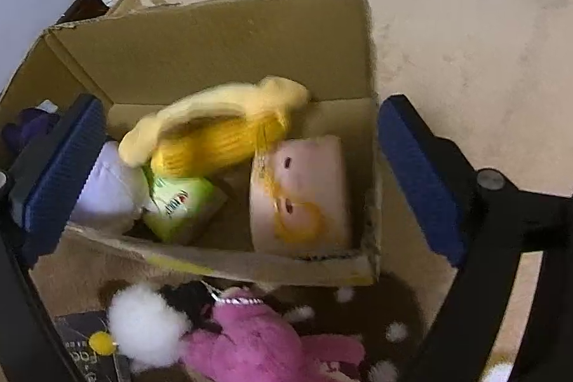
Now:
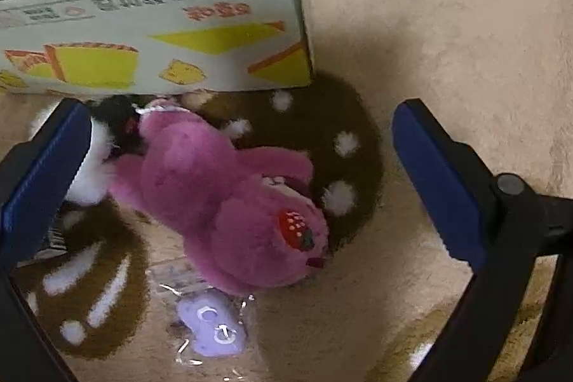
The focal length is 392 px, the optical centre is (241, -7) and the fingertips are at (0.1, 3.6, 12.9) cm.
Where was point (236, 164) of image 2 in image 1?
[300, 356]
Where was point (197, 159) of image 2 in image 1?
[267, 356]
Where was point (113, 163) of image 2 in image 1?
[187, 339]
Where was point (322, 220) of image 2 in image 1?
out of view
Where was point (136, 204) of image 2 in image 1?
[205, 372]
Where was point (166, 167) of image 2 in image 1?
[238, 358]
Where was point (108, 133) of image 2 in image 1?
[185, 320]
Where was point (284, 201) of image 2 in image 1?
out of view
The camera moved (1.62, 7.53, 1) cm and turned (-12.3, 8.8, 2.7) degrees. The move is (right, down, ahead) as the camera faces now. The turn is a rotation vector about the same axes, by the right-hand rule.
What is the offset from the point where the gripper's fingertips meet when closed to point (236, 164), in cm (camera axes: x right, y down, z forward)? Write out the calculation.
Match in image 1: (300, 356)
Lens distortion: too large to triangulate
Depth by eye ≈ 16.6 cm
Right of the camera ≈ -0.2 cm
Down from the camera ≈ 7.8 cm
Offset = (right, down, depth) - fingertips = (-0.2, 7.8, 16.6) - (0.1, 3.6, 12.9) = (-0.3, 4.2, 3.7) cm
If I closed now, would that point be between the fingertips? no
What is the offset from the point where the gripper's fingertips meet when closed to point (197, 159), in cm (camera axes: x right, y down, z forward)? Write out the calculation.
Match in image 1: (267, 356)
Lens distortion: too large to triangulate
Depth by eye ≈ 15.8 cm
Right of the camera ≈ -1.9 cm
Down from the camera ≈ 7.1 cm
Offset = (right, down, depth) - fingertips = (-1.9, 7.1, 15.8) - (0.1, 3.6, 12.9) = (-2.0, 3.5, 2.9) cm
If I closed now, would that point be between the fingertips? no
